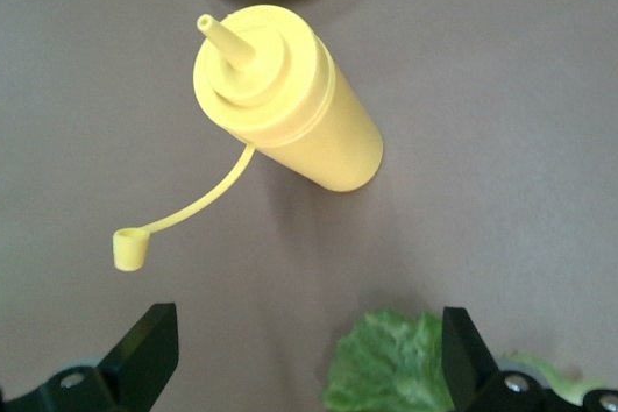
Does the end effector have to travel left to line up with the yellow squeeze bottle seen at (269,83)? yes
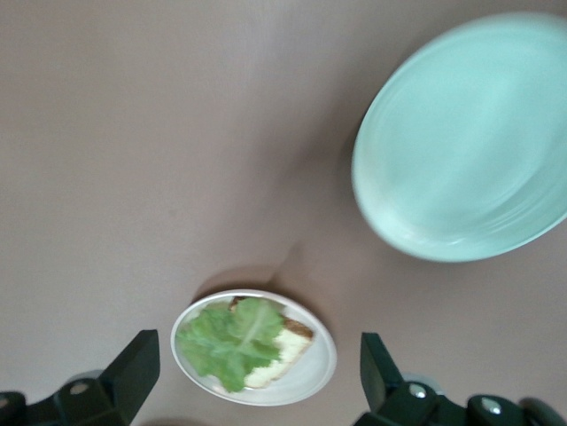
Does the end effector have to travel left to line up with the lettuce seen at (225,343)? yes
